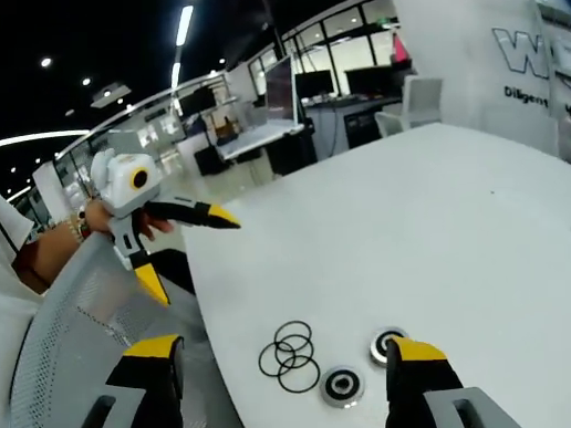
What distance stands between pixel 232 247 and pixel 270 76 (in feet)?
2.386

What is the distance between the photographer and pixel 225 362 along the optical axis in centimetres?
22.6

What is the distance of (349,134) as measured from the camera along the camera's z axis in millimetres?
2118

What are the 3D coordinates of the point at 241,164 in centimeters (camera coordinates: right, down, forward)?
(-74.5, -85.4, 389.1)

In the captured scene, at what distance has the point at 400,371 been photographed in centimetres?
6.9

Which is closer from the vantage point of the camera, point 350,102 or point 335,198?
point 335,198

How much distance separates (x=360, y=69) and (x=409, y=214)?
3.450m

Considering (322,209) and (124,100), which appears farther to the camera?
(124,100)

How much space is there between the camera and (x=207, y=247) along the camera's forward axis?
45.2 cm

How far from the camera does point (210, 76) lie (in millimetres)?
4747

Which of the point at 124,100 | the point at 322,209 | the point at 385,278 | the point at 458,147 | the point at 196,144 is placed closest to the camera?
the point at 385,278

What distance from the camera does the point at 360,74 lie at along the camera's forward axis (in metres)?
2.934

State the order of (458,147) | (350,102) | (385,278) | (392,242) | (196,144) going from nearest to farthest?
1. (385,278)
2. (392,242)
3. (458,147)
4. (350,102)
5. (196,144)

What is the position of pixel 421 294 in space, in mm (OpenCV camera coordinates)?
(166, 96, 238)

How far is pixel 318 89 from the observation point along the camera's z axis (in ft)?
8.420

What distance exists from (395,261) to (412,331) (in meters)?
0.113

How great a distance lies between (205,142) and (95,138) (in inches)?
131.38

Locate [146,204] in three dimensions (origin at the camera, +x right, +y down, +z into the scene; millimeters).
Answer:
(-178, -15, 263)

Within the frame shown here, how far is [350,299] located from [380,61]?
3.741 meters

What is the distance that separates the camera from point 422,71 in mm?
1710

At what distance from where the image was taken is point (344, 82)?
360.3 centimetres

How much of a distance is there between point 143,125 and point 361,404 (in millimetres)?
5861
